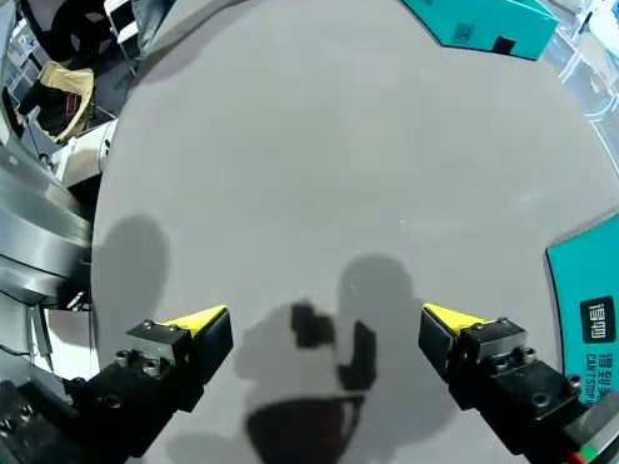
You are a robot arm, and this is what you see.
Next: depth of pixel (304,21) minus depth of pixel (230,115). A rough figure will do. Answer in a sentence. The depth of pixel (304,21) exceeds that of pixel (230,115) by 67 mm.
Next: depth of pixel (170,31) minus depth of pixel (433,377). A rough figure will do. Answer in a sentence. The depth of pixel (170,31) exceeds that of pixel (433,377) by 225 mm.
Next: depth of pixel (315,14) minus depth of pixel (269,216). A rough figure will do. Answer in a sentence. The depth of pixel (315,14) exceeds that of pixel (269,216) by 123 mm.
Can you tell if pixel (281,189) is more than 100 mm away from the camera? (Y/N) Y
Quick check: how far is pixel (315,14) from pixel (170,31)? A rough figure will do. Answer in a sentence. The vector from pixel (315,14) to pixel (170,31) has a length of 363 mm.
